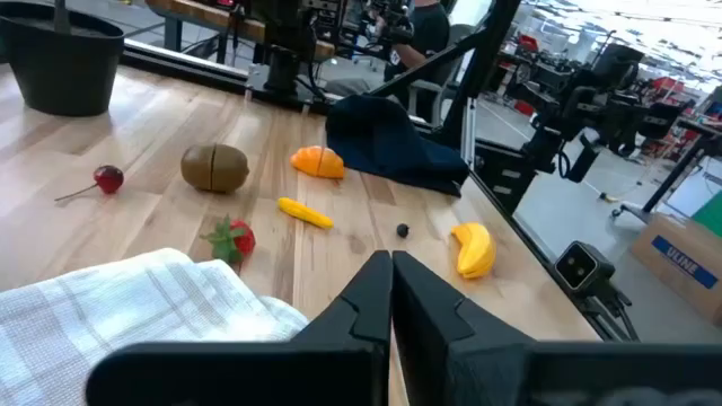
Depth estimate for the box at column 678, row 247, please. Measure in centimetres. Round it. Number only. 277
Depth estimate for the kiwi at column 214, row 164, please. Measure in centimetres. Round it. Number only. 37
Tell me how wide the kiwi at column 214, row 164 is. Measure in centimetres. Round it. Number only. 7
